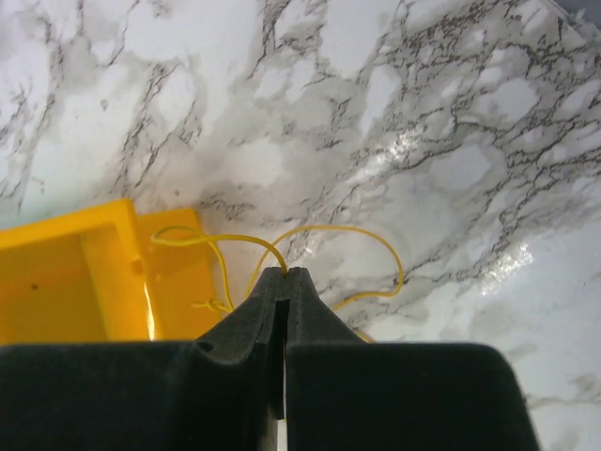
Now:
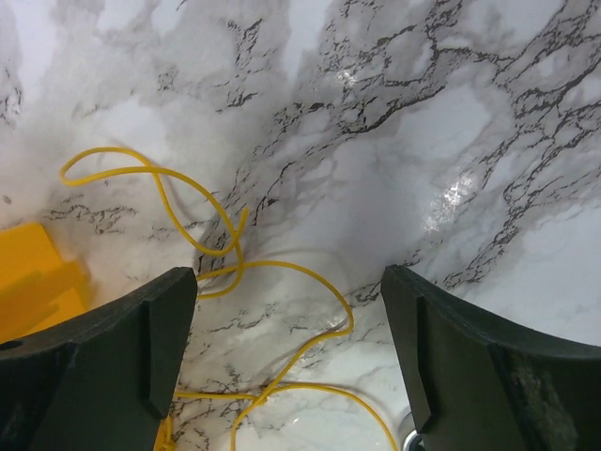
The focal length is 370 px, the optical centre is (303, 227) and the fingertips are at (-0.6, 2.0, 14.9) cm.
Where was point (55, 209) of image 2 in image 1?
[204, 201]
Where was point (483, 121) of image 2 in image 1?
[486, 168]
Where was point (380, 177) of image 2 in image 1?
[416, 199]
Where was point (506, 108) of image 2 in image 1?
[501, 161]
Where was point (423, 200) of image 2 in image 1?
[444, 217]
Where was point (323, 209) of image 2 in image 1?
[376, 217]
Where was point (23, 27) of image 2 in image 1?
[211, 94]
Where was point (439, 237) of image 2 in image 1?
[453, 243]
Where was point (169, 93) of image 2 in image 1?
[288, 136]
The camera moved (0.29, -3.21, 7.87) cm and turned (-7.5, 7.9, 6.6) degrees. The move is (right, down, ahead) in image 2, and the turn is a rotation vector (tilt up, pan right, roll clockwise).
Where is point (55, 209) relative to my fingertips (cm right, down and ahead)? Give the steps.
In image 1: (204, 201)
Lens distortion: small
Corrected for the turn = (204, 201) rotated by (7.5, -7.9, -6.6) degrees = (139, 165)
Disparity in x = 139 - 55 = 84 px
Pixels from centre = 139 - 303 = -164 px
Depth = (focal length · move right - pixels from centre · move ahead) / disparity = (370 · 0.29 - (-164) · 7.87) / 84 = (107.3 - (-1290.68)) / 84 = 1397.98 / 84 = 16.6 cm
Right of the camera = (x - centre x) · depth / focal length = (55 - 303) · 16.6 / 370 = -11.1 cm
Down from the camera = (y - centre y) · depth / focal length = (209 - 227) · 16.6 / 370 = -0.8 cm
Offset = (right, down, depth) - fingertips = (-11.1, -0.8, 16.6) - (-0.6, 2.0, 14.9) = (-10.5, -2.8, 1.7) cm
Between the fingers? no
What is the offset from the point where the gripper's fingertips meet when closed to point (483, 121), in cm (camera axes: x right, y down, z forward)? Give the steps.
In image 1: (486, 168)
Lens distortion: small
Corrected for the turn = (486, 168) rotated by (7.5, -7.9, -6.6) degrees = (421, 104)
Disparity in x = 421 - 483 = -62 px
Pixels from centre = 421 - 303 = 118 px
Depth = (focal length · move right - pixels from centre · move ahead) / disparity = (370 · 0.29 - 118 · 7.87) / (-62) = (107.3 - 928.66) / (-62) = -821.36 / (-62) = 13.2 cm
Right of the camera = (x - centre x) · depth / focal length = (483 - 303) · 13.2 / 370 = 6.4 cm
Down from the camera = (y - centre y) · depth / focal length = (121 - 227) · 13.2 / 370 = -3.8 cm
Offset = (right, down, depth) - fingertips = (6.4, -3.8, 13.2) - (-0.6, 2.0, 14.9) = (7.0, -5.8, -1.7) cm
Between the fingers? no
